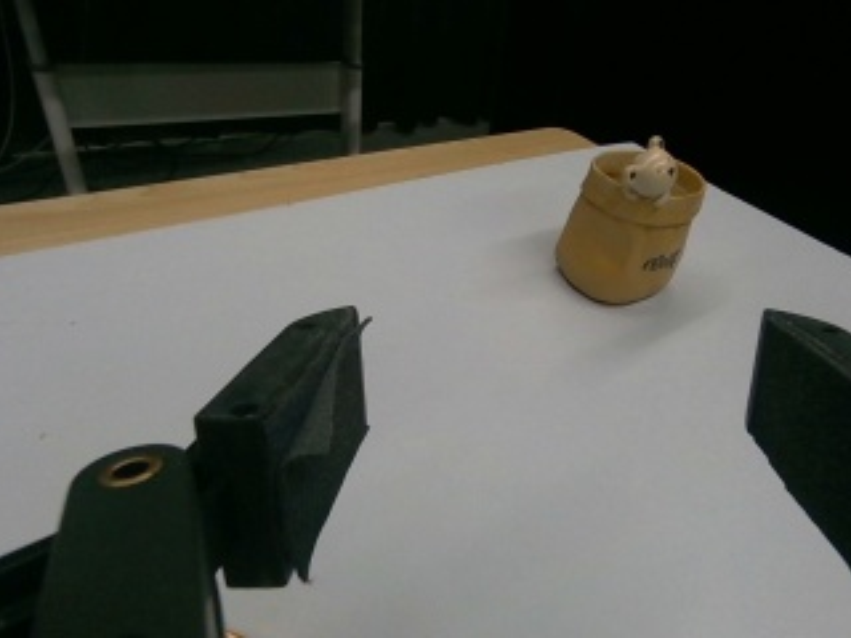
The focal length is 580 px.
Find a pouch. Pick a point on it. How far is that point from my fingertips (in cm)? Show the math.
Where the fingertips would meet: at (549, 357), depth ≈ 11.4 cm
Pouch: at (628, 232), depth ≈ 34.5 cm
Ahead = object depth − fingertip depth = 34.5 − 11.4 = 23.1 cm
Right of the fingertips ≈ 6.7 cm
Down from the fingertips ≈ -6.0 cm
Distance = √(ahead² + right² + down²) = √(23.1² + 6.7² + (-6.0)²) = 24.8 cm
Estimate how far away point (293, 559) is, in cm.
7.3
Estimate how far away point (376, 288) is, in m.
0.351
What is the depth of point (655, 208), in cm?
33.7
